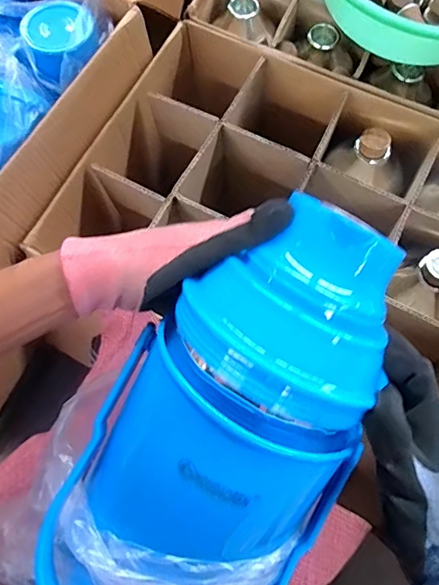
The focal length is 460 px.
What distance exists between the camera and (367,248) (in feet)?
0.870

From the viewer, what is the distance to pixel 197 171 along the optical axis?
2.084 feet

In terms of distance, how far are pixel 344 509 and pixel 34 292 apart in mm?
393

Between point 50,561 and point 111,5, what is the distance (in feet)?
2.226

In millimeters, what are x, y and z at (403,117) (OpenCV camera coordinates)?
(277, -264, 645)

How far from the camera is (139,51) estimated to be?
0.656 metres

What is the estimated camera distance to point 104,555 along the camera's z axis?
11.56 inches

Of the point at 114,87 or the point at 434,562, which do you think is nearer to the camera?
the point at 434,562

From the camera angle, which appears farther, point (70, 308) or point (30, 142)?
point (30, 142)

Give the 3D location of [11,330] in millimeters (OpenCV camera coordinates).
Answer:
(-131, 23, 307)

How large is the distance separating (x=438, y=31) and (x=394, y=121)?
13.3cm

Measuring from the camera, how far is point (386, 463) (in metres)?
0.265

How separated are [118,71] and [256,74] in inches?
7.88

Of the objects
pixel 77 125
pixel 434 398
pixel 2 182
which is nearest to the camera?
pixel 434 398

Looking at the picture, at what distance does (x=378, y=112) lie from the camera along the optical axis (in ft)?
2.139

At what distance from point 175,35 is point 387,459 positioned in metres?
0.683

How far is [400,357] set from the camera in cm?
31.0

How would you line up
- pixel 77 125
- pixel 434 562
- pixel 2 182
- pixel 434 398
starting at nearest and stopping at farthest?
pixel 434 562, pixel 434 398, pixel 2 182, pixel 77 125

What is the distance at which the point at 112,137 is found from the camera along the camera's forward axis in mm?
665

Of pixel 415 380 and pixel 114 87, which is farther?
pixel 114 87

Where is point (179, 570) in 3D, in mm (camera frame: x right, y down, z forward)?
(-21, 157, 280)

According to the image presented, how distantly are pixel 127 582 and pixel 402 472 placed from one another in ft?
0.550

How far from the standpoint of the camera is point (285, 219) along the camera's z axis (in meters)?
0.263
